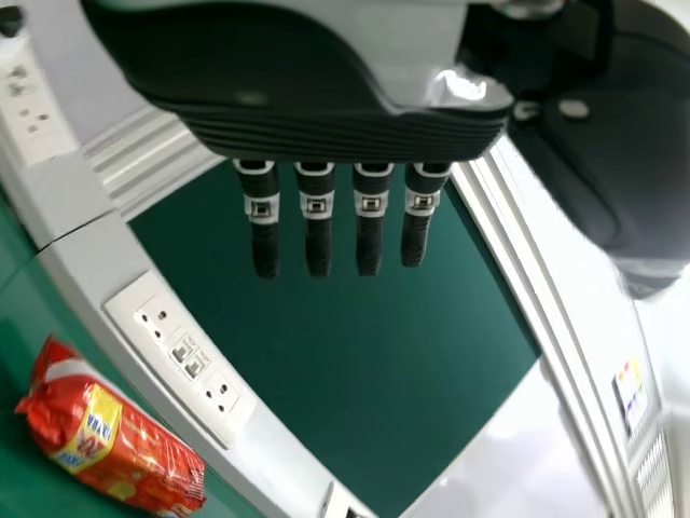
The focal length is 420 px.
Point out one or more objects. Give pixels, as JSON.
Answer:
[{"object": "packet", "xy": [112, 437]}]

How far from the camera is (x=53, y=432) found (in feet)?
0.52
